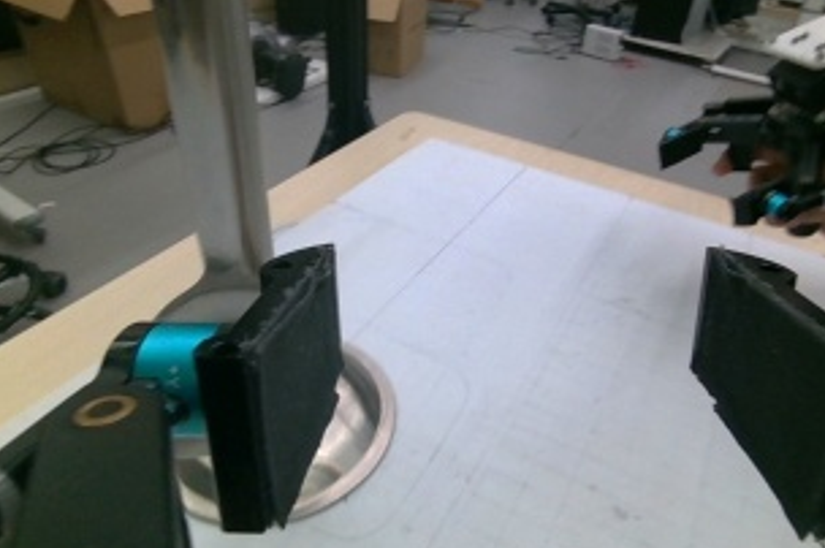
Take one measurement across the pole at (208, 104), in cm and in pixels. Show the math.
Real span ≈ 3.4 cm
Edges: (171, 109), (252, 99)
Span in pixels = √((252 − 171)² + (109 − 99)²) = 82 px
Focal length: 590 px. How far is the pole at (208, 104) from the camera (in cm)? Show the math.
Distance from the camera = focal length × real span / span in pixels = 590 × 3.4 / 82 = 24.5 cm
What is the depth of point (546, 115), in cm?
262.7
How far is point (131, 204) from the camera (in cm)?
171.3
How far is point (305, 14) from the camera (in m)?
3.141
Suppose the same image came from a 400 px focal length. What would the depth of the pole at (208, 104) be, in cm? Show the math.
Distance from the camera = focal length × real span / span in pixels = 400 × 3.4 / 82 = 16.6 cm
